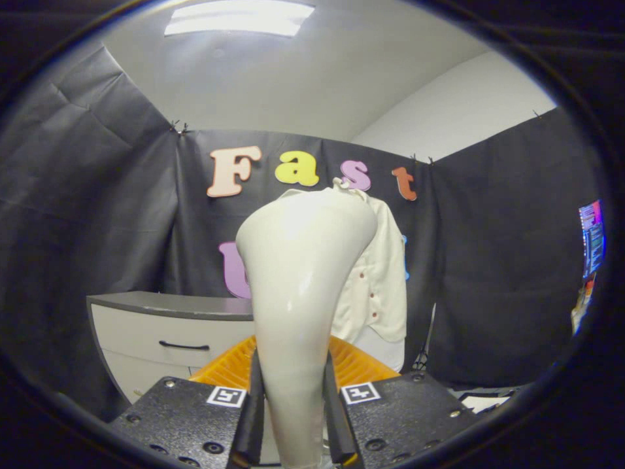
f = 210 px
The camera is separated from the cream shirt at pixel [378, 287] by 673 millimeters.
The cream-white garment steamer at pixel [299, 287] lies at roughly 103 millimeters from the camera.
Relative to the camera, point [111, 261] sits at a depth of 511 millimeters.
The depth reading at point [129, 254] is 585 millimeters.
